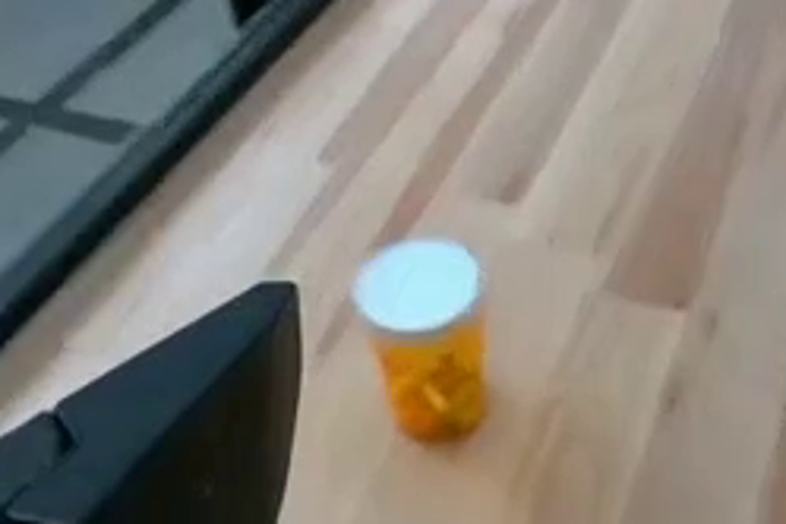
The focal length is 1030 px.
[request] How wide does the translucent orange pill bottle seen at x=421, y=279 measure? (in cm)
[reply] ~3.9 centimetres
[request] camera to the translucent orange pill bottle seen at x=421, y=279 distance pls
(in cm)
[reply] ~35.7 centimetres
[request] What's the end-to-end length of the translucent orange pill bottle seen at x=421, y=279? (in cm)
[reply] ~7.4 centimetres
